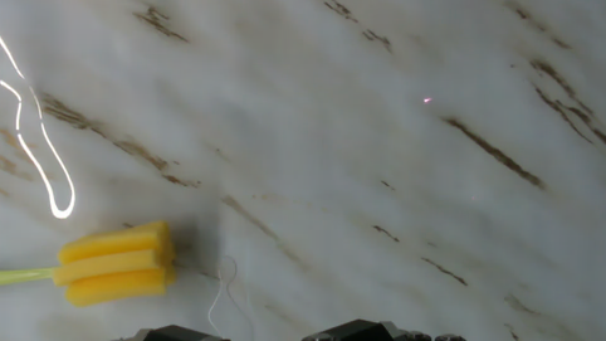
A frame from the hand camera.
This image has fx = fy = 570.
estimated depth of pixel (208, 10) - 418 millimetres
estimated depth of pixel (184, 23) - 417 millimetres
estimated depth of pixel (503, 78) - 433 millimetres
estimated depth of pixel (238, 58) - 420 millimetres
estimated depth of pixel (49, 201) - 411 millimetres
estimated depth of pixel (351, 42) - 425 millimetres
